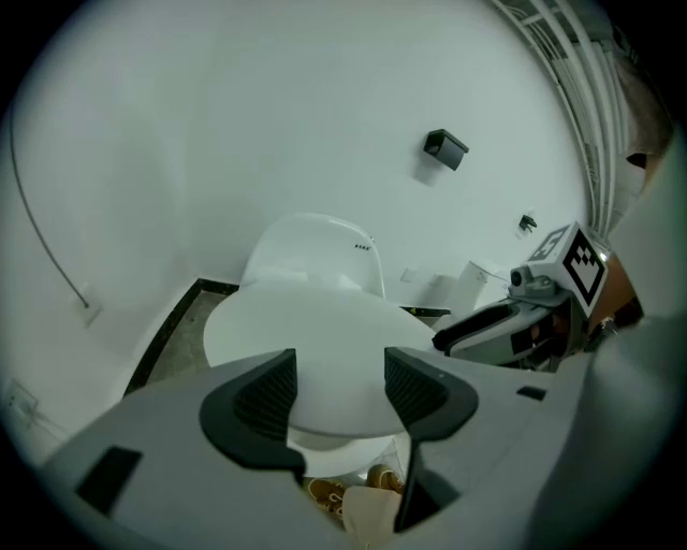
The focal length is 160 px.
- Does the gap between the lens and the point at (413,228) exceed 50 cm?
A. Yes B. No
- A. Yes
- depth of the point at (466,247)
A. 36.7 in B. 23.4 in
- A. 36.7 in
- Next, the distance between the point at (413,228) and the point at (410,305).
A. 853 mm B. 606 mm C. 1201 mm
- B. 606 mm
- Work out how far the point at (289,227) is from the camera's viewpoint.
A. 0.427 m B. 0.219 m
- A. 0.427 m
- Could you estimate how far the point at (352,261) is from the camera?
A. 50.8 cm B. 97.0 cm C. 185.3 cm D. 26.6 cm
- A. 50.8 cm
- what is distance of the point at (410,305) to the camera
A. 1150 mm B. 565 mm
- A. 1150 mm
